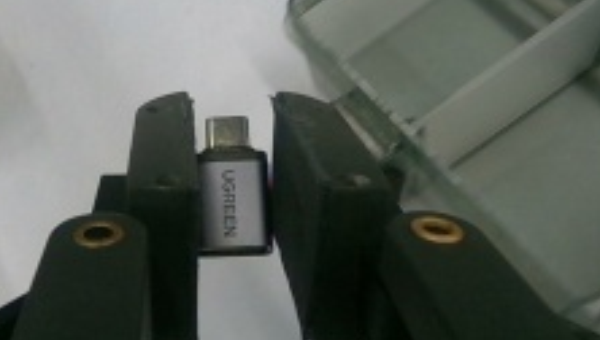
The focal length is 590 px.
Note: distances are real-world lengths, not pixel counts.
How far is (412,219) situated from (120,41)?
0.167 m

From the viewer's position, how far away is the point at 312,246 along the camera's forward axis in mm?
81

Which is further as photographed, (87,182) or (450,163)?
(87,182)

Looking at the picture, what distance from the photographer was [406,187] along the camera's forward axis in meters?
0.151

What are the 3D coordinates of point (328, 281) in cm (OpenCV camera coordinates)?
(0.3, 1.5, 8.1)

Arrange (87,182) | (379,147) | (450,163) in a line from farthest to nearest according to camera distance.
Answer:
(87,182)
(450,163)
(379,147)

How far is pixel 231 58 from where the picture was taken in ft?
0.662

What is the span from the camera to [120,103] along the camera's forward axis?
0.202 meters

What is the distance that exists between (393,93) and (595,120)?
5.3 cm

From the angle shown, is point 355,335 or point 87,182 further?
point 87,182

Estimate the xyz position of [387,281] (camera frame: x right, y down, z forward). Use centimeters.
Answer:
(1.0, 1.4, 7.5)

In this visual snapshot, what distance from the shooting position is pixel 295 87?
194 mm

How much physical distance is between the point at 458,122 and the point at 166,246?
93 mm

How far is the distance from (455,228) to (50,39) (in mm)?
194

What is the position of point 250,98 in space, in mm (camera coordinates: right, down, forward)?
(-17, -24, 194)

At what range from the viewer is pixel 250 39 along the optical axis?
203 mm

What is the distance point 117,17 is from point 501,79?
0.142 m

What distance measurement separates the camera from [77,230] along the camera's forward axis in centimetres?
6.8

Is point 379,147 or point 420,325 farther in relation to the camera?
point 379,147

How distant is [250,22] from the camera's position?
20.6 centimetres

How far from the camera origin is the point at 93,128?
0.658 ft

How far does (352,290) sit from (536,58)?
9.0 cm

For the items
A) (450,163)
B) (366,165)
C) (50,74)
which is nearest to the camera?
(366,165)
